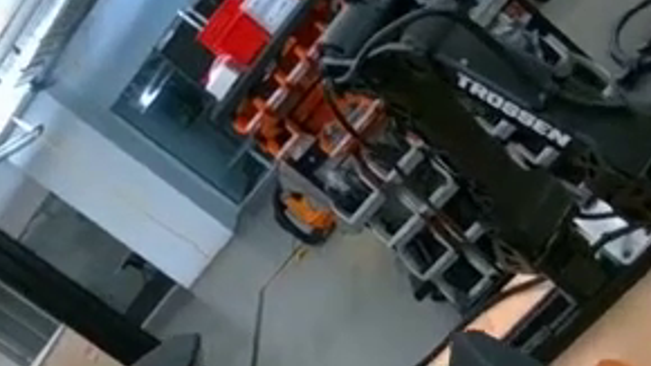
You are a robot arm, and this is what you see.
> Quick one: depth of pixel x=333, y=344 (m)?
Around 3.528 m.
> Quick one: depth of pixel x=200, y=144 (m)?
Around 5.474 m.
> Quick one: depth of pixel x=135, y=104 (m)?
Around 5.352 m.
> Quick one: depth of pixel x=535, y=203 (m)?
Around 0.726 m.
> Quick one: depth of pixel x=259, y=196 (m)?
Around 5.640 m.
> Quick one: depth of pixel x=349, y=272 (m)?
Around 4.064 m.
